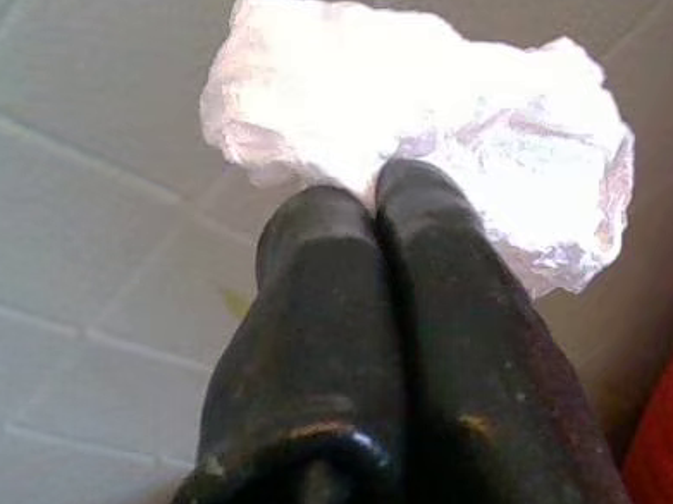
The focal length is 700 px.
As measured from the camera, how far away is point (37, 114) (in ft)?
0.95

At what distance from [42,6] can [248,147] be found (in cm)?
20.1

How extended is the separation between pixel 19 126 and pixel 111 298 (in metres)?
0.11

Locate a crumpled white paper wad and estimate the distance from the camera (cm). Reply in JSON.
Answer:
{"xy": [412, 117], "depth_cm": 10.5}

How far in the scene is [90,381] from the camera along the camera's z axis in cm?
40.6

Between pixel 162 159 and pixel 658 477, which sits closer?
pixel 162 159

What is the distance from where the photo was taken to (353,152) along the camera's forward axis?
0.10 meters

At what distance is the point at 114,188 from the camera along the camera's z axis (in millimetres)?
319

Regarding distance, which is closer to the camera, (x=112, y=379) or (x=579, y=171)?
(x=579, y=171)

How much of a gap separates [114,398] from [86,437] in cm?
4.7

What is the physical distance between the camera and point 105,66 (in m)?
0.28

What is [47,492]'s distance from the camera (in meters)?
0.49

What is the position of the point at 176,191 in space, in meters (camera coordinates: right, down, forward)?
(-0.075, -0.027, 0.327)

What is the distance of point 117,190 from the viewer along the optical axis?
32.1cm

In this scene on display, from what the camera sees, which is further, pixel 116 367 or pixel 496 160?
pixel 116 367

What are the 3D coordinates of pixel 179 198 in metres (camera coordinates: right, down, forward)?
(-0.074, -0.024, 0.329)

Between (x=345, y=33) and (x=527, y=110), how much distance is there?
33mm

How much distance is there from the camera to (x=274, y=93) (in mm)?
103
